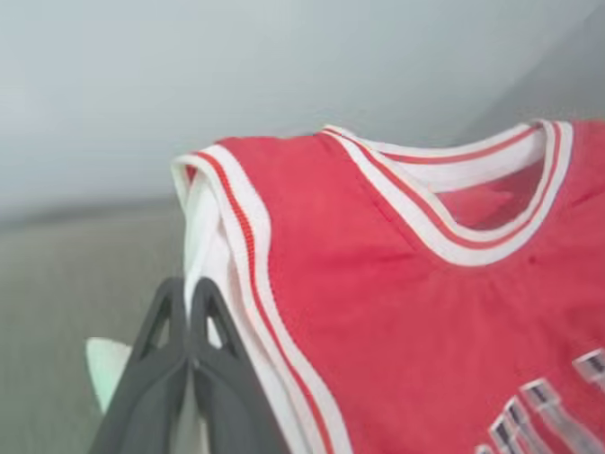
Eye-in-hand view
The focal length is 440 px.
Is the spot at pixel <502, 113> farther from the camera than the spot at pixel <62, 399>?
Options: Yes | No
Yes
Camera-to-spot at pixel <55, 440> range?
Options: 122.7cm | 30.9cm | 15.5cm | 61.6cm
15.5cm
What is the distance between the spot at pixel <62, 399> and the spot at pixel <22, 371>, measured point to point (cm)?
2.1cm
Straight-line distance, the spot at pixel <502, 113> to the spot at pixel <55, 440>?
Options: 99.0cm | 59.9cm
59.9cm
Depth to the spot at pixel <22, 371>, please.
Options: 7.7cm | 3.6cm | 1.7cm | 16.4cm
16.4cm
